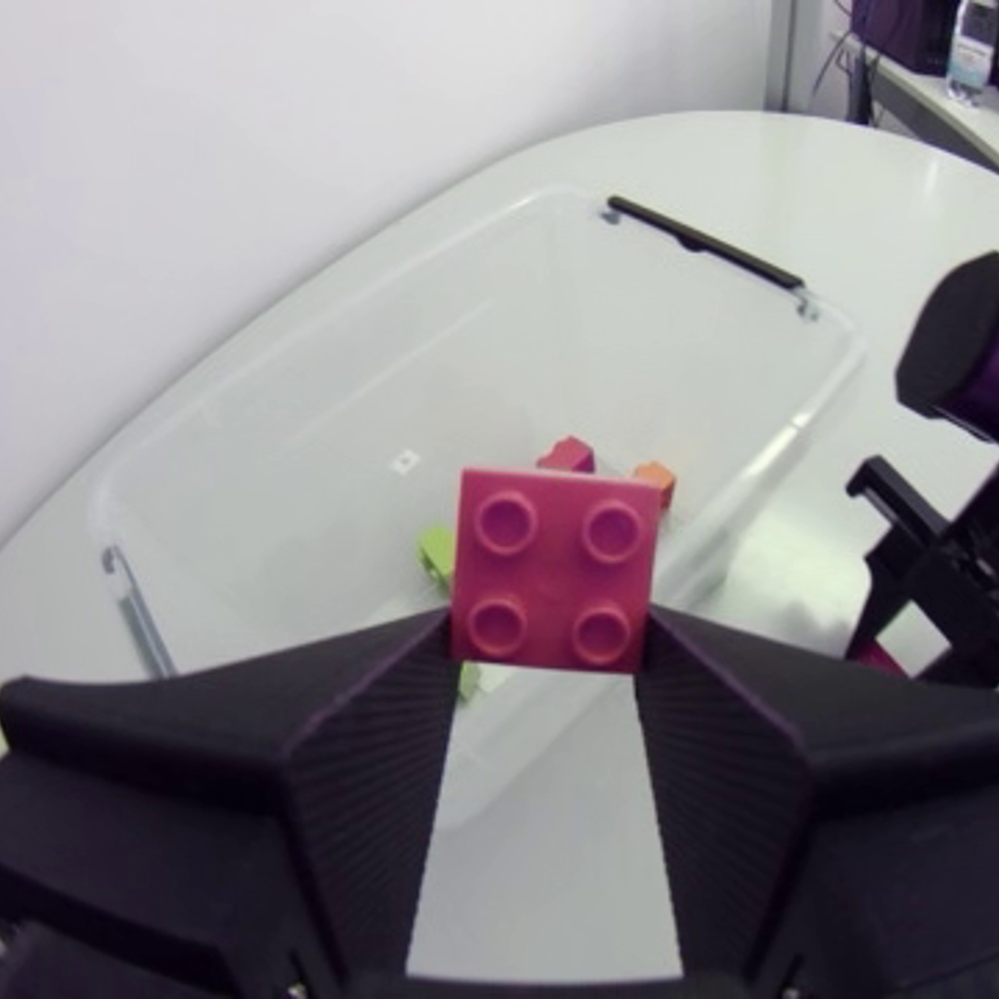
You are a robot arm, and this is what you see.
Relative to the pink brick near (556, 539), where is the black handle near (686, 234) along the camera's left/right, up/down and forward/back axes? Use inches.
2.4 right, 4.4 up, 6.4 forward
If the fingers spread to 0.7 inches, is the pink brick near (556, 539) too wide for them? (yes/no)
yes
